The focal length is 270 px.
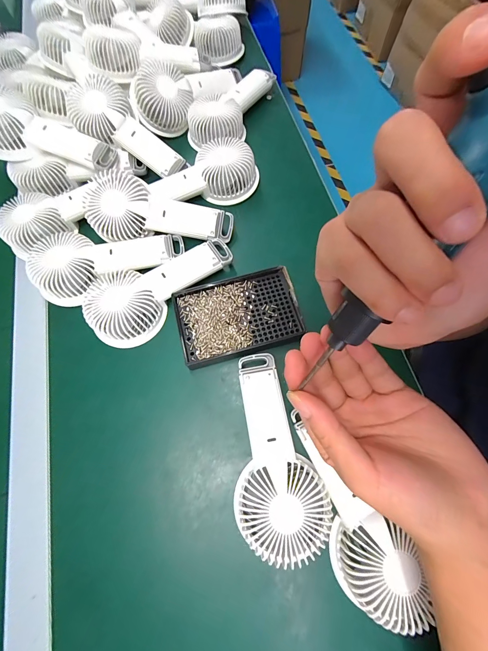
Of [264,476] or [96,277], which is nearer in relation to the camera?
[264,476]

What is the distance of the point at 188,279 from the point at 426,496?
281mm

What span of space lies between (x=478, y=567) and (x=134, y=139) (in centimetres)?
52.2

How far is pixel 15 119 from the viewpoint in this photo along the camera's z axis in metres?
0.337

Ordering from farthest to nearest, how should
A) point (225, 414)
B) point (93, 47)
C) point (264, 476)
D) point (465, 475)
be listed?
point (93, 47)
point (225, 414)
point (264, 476)
point (465, 475)

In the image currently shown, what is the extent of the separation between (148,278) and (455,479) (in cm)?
31.4

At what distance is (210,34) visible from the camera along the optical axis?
0.452 m

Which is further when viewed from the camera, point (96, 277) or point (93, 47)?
point (93, 47)

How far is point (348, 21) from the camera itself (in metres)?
1.567

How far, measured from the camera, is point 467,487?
0.156m

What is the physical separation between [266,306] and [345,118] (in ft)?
5.628

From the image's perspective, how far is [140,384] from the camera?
0.310 m

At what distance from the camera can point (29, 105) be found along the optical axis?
35.3cm

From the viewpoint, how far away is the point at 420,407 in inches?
7.21

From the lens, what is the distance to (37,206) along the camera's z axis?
1.135 feet

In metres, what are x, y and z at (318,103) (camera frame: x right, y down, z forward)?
(0.401, -1.195, 1.478)

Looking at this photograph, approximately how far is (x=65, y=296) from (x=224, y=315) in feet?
0.624

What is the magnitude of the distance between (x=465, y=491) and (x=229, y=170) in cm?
38.7

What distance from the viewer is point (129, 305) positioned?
30.3 centimetres

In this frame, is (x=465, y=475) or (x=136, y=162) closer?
(x=465, y=475)

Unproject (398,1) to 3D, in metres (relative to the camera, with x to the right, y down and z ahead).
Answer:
(0.679, -1.422, 1.206)

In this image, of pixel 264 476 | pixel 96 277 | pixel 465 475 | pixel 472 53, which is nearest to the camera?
pixel 472 53

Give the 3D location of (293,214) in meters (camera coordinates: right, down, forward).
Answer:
(0.071, -0.160, 0.395)
